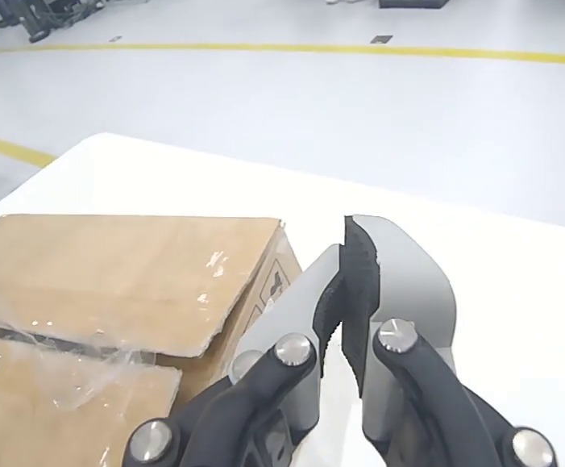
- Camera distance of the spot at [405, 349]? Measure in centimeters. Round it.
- around 8 centimeters
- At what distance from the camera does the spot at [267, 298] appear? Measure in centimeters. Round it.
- around 28 centimeters
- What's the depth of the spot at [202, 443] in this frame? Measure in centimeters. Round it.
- around 7 centimeters
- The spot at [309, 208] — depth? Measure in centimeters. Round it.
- around 53 centimeters
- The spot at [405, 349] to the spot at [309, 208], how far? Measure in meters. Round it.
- around 0.46 meters
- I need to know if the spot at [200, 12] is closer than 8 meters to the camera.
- yes
